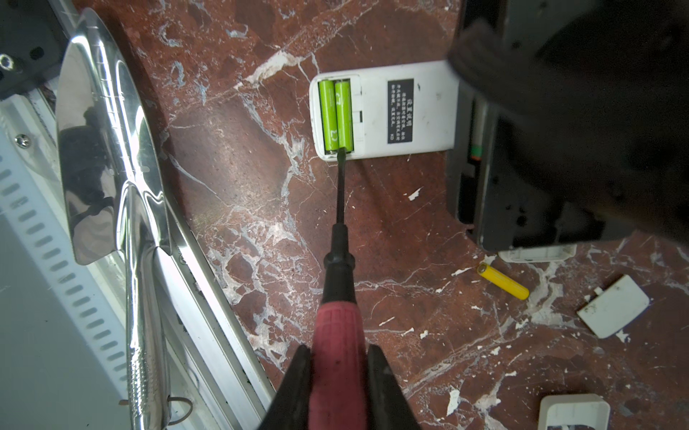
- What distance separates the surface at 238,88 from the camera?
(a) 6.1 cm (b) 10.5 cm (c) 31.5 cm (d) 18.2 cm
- (d) 18.2 cm
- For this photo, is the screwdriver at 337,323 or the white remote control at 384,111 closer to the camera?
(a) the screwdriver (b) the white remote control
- (a) the screwdriver
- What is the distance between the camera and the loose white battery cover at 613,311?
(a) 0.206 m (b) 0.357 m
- (a) 0.206 m
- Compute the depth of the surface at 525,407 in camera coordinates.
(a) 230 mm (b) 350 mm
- (a) 230 mm
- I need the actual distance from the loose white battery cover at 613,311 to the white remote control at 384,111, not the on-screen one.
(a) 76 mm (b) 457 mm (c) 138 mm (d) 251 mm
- (d) 251 mm
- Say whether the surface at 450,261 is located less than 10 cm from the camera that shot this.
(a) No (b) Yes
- (a) No
